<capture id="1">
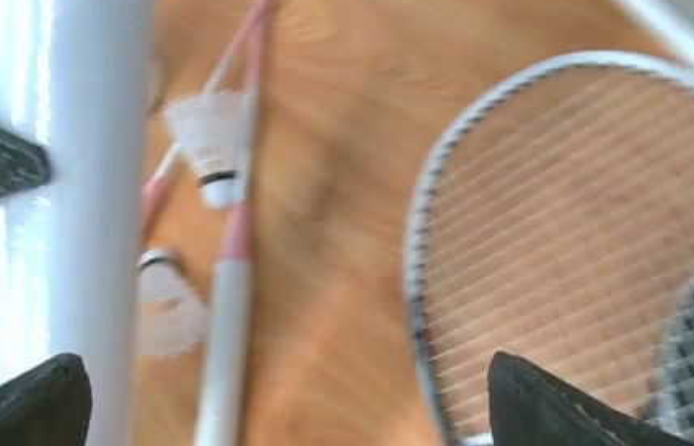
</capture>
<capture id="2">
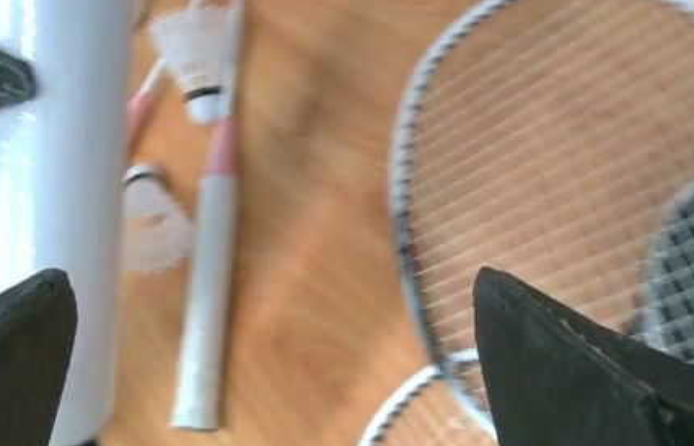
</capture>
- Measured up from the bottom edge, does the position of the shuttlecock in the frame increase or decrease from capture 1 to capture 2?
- increase
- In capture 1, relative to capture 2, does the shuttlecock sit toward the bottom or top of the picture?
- bottom
